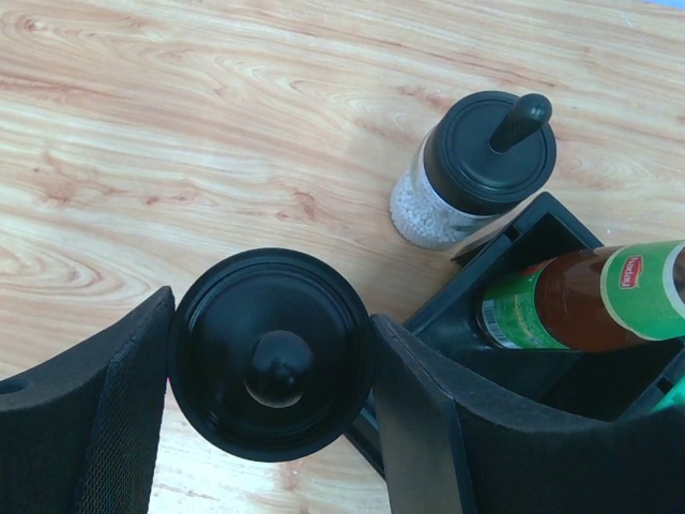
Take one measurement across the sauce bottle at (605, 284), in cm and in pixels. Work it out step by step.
Physical span ≈ 4.7 cm
Edge pixels: (602, 247), (611, 349)
Span in the image = sqrt((611 - 602)^2 + (349 - 247)^2) = 102 px
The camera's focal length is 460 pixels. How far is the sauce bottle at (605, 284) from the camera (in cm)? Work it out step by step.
Distance from the camera = focal length * physical span / span in the image = 460 * 4.7 / 102 = 21.2 cm
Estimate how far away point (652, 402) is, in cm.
24.2
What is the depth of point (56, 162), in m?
0.347
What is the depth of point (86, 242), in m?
0.336
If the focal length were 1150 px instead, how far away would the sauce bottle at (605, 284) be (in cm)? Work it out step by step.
Distance from the camera = focal length * physical span / span in the image = 1150 * 4.7 / 102 = 53.0 cm
